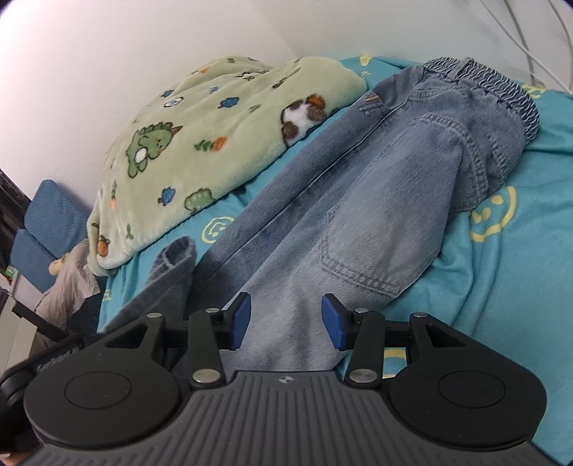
the surface at [405, 276] vs the surface at [254, 6] nearer camera - The surface at [405, 276].
measured distance the surface at [354, 382] to the surface at [254, 6] - 129 cm.
the surface at [278, 365] z distance from camera - 19 cm.
the surface at [354, 382] range from camera - 5 cm.
